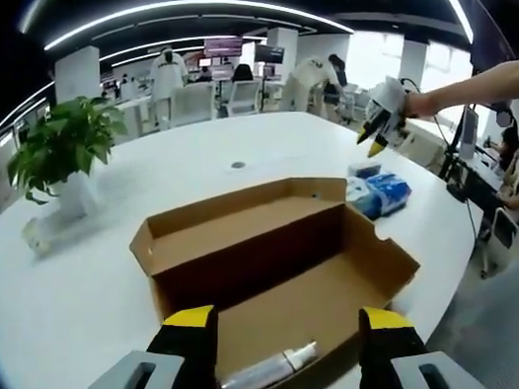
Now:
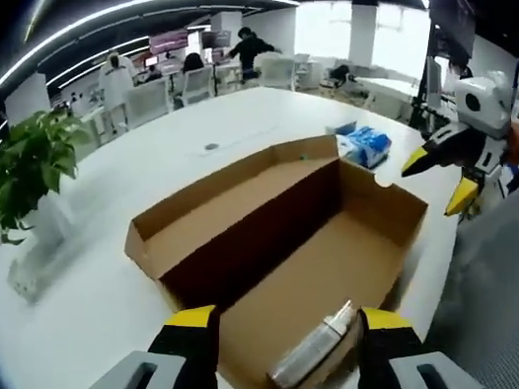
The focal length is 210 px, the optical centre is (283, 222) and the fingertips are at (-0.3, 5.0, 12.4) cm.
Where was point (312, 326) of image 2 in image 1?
[275, 354]
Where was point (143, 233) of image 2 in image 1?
[154, 232]
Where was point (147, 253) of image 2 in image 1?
[152, 250]
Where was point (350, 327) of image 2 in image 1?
[307, 365]
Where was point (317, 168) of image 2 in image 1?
[323, 209]
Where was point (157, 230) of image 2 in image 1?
[167, 232]
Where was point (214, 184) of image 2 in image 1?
[229, 202]
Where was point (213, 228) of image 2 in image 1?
[216, 243]
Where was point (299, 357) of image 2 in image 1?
[250, 377]
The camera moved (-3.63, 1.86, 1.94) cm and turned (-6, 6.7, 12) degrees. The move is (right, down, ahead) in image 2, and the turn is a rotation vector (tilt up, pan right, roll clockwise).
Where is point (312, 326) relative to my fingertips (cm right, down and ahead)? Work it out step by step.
Match in image 1: (275, 354)
Lens distortion: significant, but it mostly cancels in the depth
Without the rotation = (275, 354) rotated by (6, -6.7, -12) degrees = (276, 327)
Disparity in x = 276 − 312 = -36 px
Pixels from centre = 276 − 283 = -7 px
Depth = (focal length × move right − pixels from centre × move ahead) / disparity = (210 × (-3.63) − (-7) × 1.94) / (-36) = (-762.3 − (-13.58)) / (-36) = -748.72 / (-36) = 20.8 cm
Right of the camera ≈ 3.2 cm
Down from the camera ≈ 11.4 cm
Offset = (right, down, depth) − fingertips = (3.2, 11.4, 20.8) − (-0.3, 5.0, 12.4) = (3.5, 6.4, 8.4) cm
Between the fingers? no
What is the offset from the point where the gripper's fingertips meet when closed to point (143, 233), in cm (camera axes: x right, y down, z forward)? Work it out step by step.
Match in image 1: (154, 232)
Lens distortion: too large to triangulate
Depth ≈ 26.7 cm
Right of the camera ≈ -21.3 cm
Down from the camera ≈ 1.7 cm
Offset = (right, down, depth) − fingertips = (-21.3, 1.7, 26.7) − (-0.3, 5.0, 12.4) = (-21.0, -3.3, 14.3) cm
Between the fingers? no
